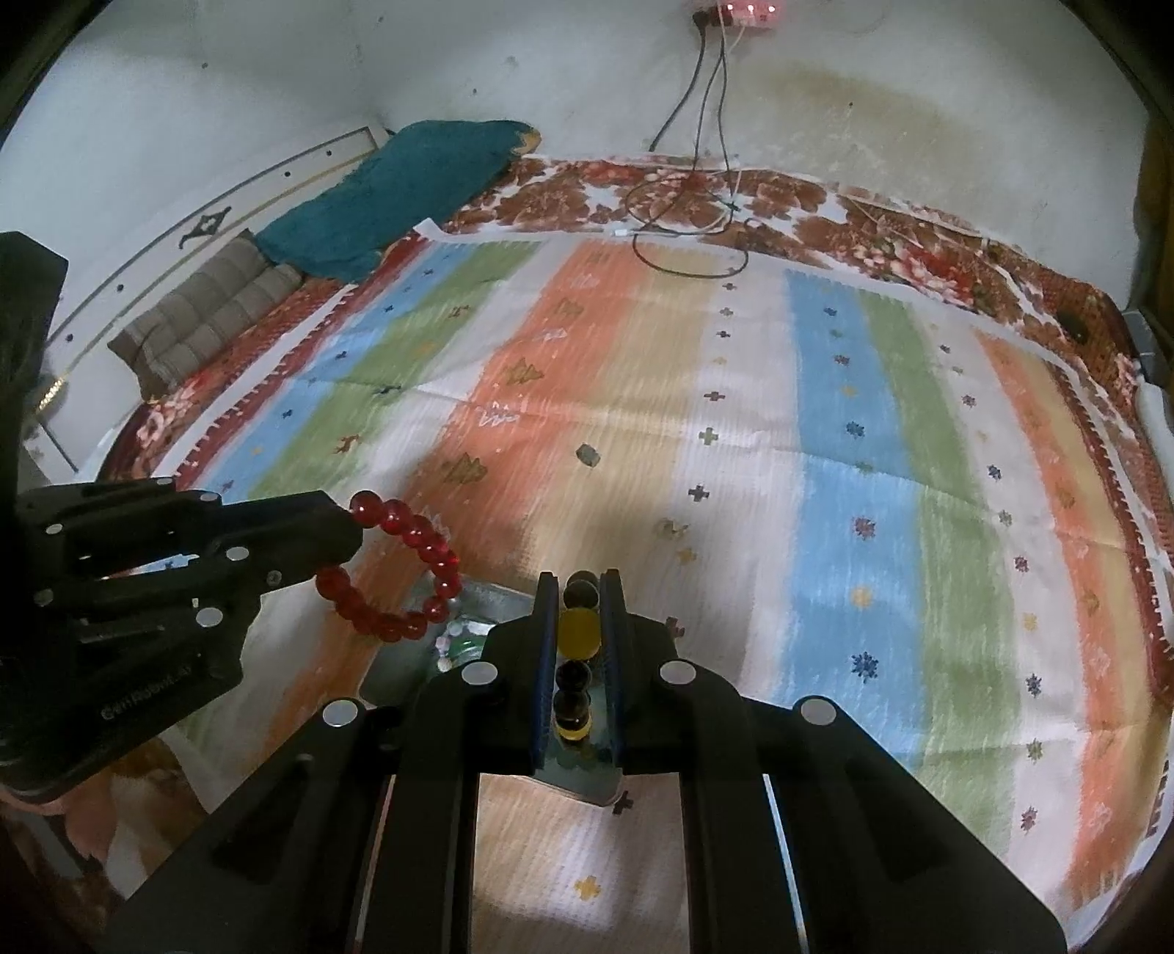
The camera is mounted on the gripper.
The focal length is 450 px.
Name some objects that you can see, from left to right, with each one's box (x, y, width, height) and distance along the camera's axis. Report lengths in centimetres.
- striped blanket: [159, 233, 1015, 719]; 31.5 cm
- teal pillow: [255, 120, 278, 163]; 72.4 cm

